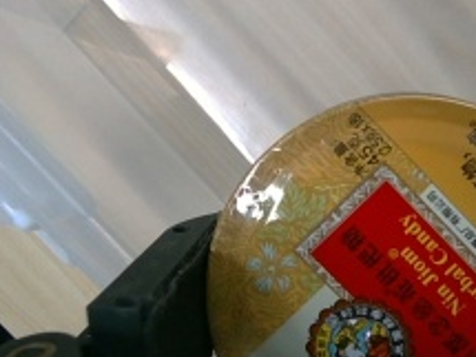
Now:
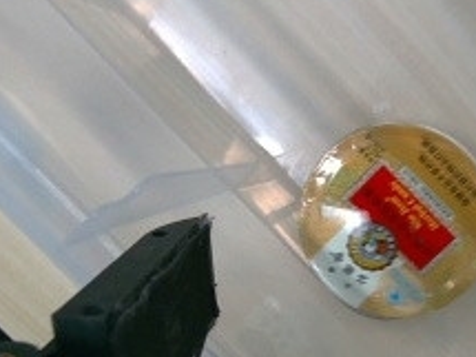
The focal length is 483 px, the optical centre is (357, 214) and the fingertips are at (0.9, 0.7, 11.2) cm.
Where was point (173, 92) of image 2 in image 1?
[192, 134]
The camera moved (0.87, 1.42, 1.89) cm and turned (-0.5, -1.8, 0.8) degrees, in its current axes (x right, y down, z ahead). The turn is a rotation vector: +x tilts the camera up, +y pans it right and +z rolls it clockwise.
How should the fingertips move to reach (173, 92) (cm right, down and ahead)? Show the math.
In image 1: (192, 134)
Lens distortion: small
Corrected for the turn = (192, 134) rotated by (0.5, 1.8, -0.8) degrees = (207, 133)
Shift in y = 133 − 92 = 41 px
Pixels from centre = 133 − 214 = -81 px
Depth = (focal length × move down − pixels from centre × move ahead) / shift = (483 × 1.42 − (-81) × 1.89) / 41 = (685.86 − (-153.09)) / 41 = 838.95 / 41 = 20.5 cm
Right of the camera = (x − centre x) × depth / focal length = (173 − 357) × 20.5 / 483 = -7.8 cm
Down from the camera = (y − centre y) × depth / focal length = (92 − 214) × 20.5 / 483 = -5.2 cm
From the fingertips = (right, down, depth) − fingertips = (-7.8, -5.2, 20.5) − (0.9, 0.7, 11.2) = (-8.7, -5.9, 9.3) cm
Would closing now pinch that exact spot? no
